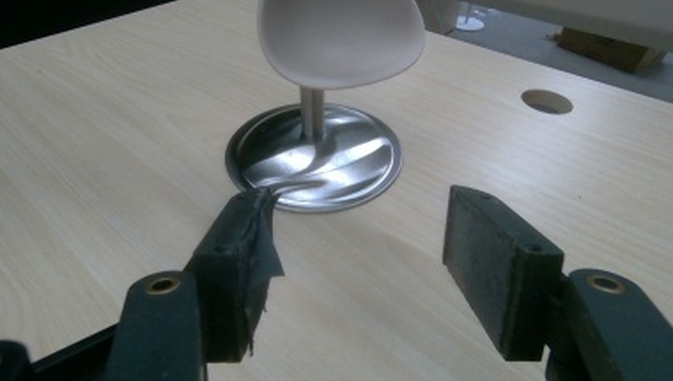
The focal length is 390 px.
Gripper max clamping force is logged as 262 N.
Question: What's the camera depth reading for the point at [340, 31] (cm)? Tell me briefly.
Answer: Roughly 23.4 centimetres.

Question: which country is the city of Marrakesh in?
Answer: Marrakesh is in Morocco.

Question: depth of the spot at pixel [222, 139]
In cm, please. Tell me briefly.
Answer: It's about 33.5 centimetres away.

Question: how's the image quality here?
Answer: Slightly soft and grainy, but usable

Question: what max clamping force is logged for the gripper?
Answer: 262 N

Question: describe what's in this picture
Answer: Two dark gripper jaws are open over a light wood-look table, facing a white rounded object on a post with a shiny round metal base.

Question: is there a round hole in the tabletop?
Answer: Yes, there's a round hole toward the right side of the tabletop.

